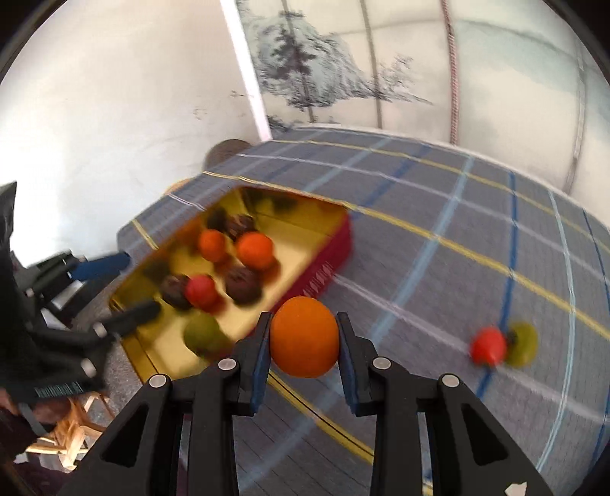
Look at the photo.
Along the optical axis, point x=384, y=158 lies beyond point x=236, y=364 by thirty-three centimetres.
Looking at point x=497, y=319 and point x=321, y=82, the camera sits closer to point x=497, y=319.
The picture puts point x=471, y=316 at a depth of sixteen centimetres.
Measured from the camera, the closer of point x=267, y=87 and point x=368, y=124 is point x=368, y=124.
